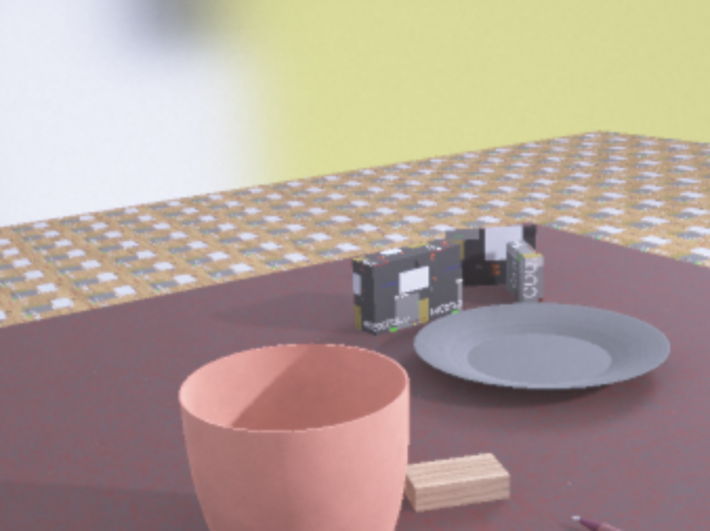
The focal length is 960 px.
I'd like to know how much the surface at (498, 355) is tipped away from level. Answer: 0°.
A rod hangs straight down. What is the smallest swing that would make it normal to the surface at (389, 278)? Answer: 90°.
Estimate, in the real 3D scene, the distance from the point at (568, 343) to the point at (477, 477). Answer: 27.4cm.
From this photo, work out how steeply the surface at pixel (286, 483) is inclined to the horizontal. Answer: 87°.
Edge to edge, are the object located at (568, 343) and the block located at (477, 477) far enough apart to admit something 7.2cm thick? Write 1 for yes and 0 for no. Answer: 1
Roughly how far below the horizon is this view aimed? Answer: 15°.
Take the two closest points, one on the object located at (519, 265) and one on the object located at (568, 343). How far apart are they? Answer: 4.2cm.
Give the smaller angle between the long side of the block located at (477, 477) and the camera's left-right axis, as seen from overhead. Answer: 14°.
